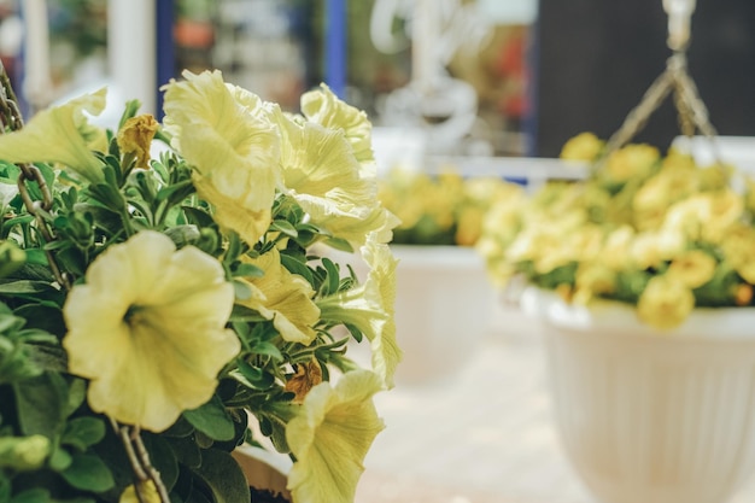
Question: What depth would a depth sensor at the camera report for the green leaf at [41, 404]? Answer in millimeters. Digits only.
Answer: 615

Question: Does a 45 millimeters opening suffice to grasp the green leaf at [41, 404] across its width? (Y/N)
Answer: Y

Question: Does a 50 millimeters opening suffice to grasp the yellow petunia trumpet shape at [150, 329] across its width? (Y/N)
Answer: N

Question: Checking: how far is the green leaf at [41, 404] from the yellow petunia trumpet shape at [150, 329]? Answer in millimeters. Digits only.
Answer: 57

Question: depth from camera for the yellow petunia trumpet shape at [150, 329]
Answer in millimeters. Digits only.
Answer: 617

